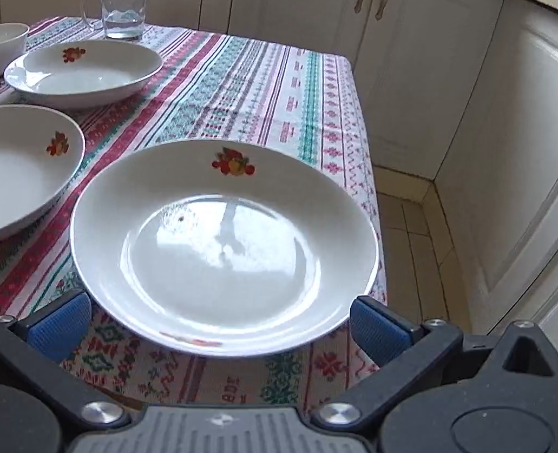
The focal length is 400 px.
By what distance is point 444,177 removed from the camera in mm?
1233

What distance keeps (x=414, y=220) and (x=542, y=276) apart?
25.38 inches

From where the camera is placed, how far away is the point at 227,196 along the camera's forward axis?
0.29 metres

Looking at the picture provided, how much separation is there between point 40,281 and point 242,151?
17.1cm

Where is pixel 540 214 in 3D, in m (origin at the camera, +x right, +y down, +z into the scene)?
(0.532, -0.016, 0.691)

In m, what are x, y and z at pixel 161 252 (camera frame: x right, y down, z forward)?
(-0.072, 0.016, 0.242)

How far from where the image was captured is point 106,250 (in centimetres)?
22.1

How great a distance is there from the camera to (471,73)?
3.431ft

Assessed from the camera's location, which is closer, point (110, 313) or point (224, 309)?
point (110, 313)

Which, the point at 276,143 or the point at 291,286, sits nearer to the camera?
the point at 291,286

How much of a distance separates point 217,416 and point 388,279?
1.07m

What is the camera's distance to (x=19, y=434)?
0.04m

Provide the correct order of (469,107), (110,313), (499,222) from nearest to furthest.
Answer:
(110,313) → (499,222) → (469,107)

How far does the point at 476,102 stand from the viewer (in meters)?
1.06

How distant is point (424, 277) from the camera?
3.629ft

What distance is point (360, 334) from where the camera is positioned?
12.9 cm

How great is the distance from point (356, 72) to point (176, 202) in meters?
0.98

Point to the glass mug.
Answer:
(122,8)
